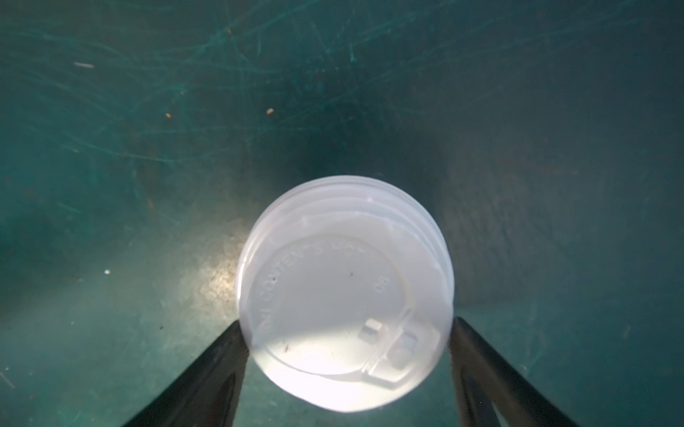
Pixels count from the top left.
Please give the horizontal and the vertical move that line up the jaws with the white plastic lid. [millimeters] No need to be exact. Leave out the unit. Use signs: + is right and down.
+1, -29
